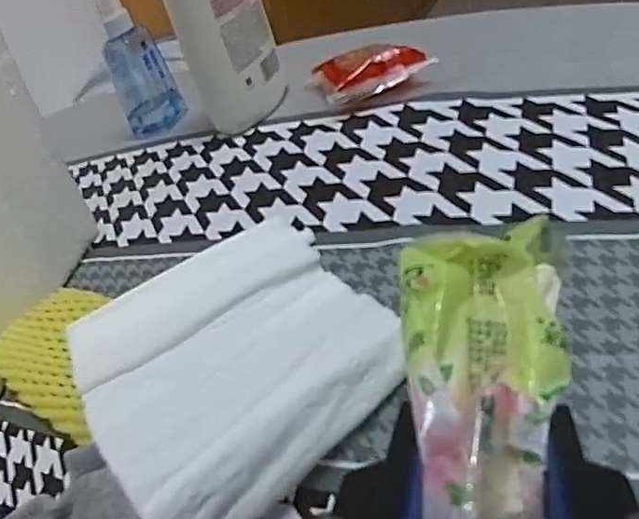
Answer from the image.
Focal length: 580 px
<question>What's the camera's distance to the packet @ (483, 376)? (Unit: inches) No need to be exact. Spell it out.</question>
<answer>four inches</answer>
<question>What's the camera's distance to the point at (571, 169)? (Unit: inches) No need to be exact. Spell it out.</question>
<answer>ten inches</answer>
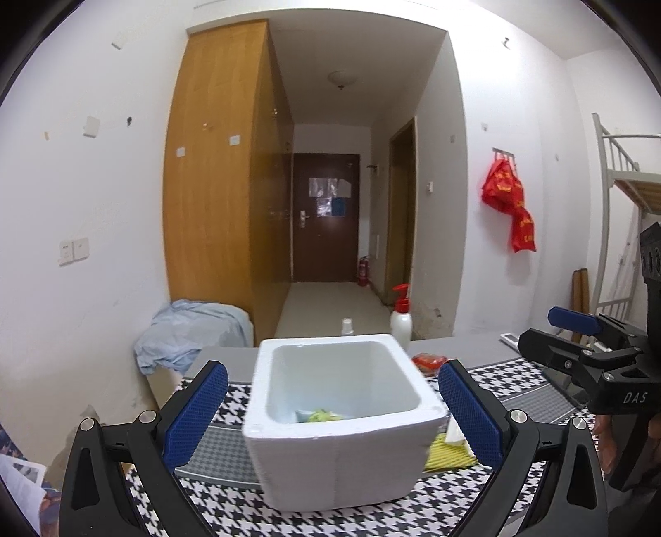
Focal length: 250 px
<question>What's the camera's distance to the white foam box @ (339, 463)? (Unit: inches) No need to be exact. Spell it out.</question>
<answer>seven inches</answer>
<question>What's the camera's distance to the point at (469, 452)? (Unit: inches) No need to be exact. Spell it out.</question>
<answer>eleven inches</answer>
